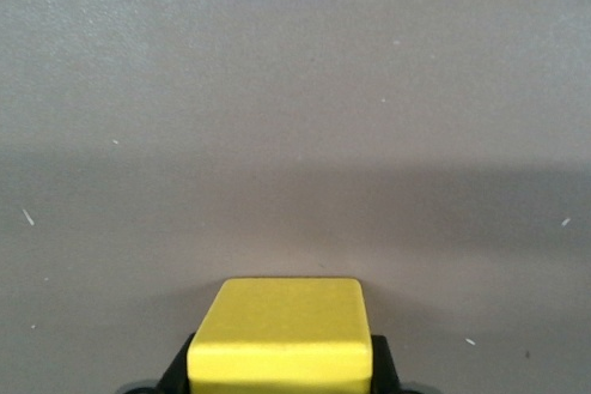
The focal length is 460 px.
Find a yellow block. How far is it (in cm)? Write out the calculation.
Position in the image: (279, 352)
Edge pixels: (189, 377), (370, 377)
Apparent size = 370 - 189 = 181 px
Real size ≈ 4.8 cm
Distance = focal length · real size / apparent size = 460 · 4.8 / 181 = 12.2 cm
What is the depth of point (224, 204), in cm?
16.4
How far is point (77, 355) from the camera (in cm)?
17.7
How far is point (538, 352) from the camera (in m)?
0.17
